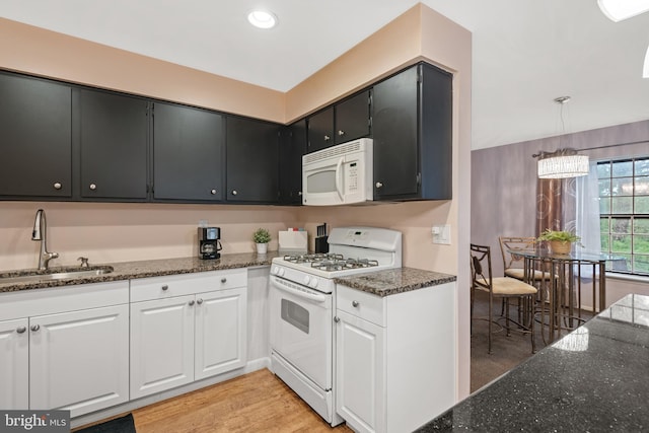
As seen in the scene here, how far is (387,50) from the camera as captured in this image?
200 centimetres

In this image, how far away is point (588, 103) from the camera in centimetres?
325

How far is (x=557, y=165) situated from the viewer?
3348 mm

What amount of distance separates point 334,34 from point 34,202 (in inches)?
94.9

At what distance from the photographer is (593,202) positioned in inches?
167

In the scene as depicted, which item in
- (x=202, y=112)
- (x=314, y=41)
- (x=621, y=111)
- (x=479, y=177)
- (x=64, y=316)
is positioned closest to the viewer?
(x=64, y=316)

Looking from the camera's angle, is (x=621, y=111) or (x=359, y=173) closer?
(x=359, y=173)

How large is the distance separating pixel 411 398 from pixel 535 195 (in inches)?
166

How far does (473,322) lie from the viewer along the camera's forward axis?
3793 millimetres

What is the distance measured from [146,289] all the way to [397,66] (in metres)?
2.18

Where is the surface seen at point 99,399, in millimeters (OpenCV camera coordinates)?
(-1406, 1143, 1938)

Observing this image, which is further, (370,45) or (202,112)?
(202,112)

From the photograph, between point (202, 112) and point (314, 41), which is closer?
point (314, 41)

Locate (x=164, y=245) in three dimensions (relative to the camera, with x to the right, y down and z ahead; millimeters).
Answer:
(-1397, 257, 2707)

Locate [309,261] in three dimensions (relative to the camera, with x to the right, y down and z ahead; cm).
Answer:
(-11, 34, 237)

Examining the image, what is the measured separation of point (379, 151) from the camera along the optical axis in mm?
2062

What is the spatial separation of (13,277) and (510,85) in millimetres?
4174

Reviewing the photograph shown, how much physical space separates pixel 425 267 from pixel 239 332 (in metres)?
1.51

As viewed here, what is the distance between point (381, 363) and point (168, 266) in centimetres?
166

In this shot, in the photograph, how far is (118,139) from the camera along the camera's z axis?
2.29 m

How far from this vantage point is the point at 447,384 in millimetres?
1893

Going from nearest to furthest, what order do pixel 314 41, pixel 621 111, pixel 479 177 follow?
1. pixel 314 41
2. pixel 621 111
3. pixel 479 177

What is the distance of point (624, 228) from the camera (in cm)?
409
